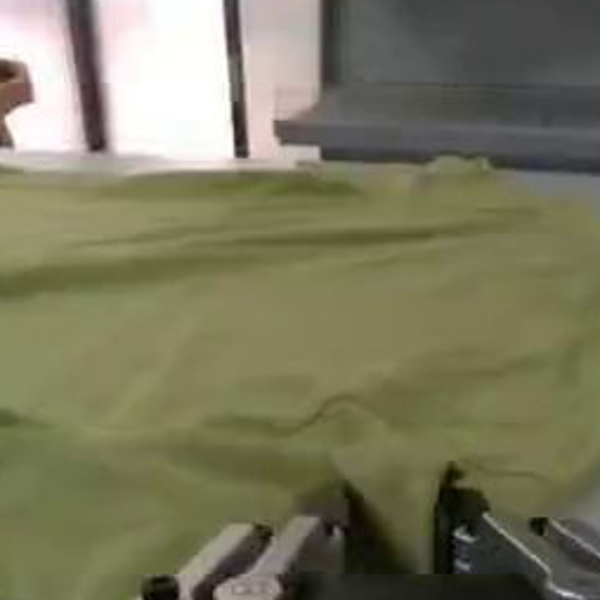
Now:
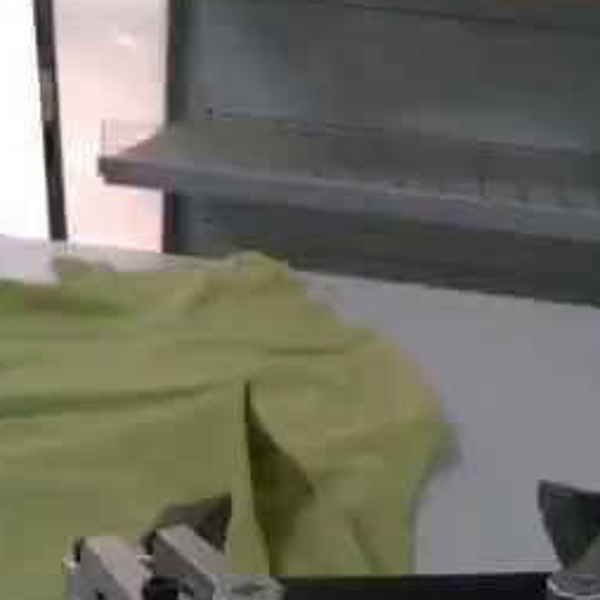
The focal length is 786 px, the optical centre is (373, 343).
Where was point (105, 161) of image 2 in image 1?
[279, 125]
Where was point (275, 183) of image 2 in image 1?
[434, 131]
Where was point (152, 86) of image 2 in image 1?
[310, 57]
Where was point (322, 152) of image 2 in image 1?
[471, 105]
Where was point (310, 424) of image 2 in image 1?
[542, 247]
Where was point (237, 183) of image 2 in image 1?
[399, 134]
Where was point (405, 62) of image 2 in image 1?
[544, 17]
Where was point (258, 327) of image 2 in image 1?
[476, 198]
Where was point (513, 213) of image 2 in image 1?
out of view
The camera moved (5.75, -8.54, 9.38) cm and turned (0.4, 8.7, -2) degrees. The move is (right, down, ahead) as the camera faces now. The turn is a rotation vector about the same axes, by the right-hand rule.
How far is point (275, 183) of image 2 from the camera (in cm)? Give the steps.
In image 1: (434, 131)
Lens distortion: small
Without the rotation = (434, 131) rotated by (-0.4, -8.7, 2) degrees = (322, 137)
Disparity in x = 322 - 275 = 47 px
Pixels from centre = 322 - 373 = -51 px
Depth = (focal length × move right - pixels from centre × move ahead) / disparity = (786 × 5.75 - (-51) × 9.38) / 47 = (4519.5 - (-478.38)) / 47 = 4997.88 / 47 = 106.3 cm
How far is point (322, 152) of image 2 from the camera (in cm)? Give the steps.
In image 1: (471, 105)
Lens distortion: small
Without the rotation = (471, 105) rotated by (-0.4, -8.7, 2) degrees = (359, 114)
Disparity in y = 114 - 152 = -38 px
Pixels from centre = 114 - 343 = -229 px
Depth = (focal length × move down - pixels from centre × move ahead) / disparity = (786 × (-8.54) - (-229) × 9.38) / (-38) = (-6712.44 - (-2148.02)) / (-38) = -4564.42 / (-38) = 120.1 cm
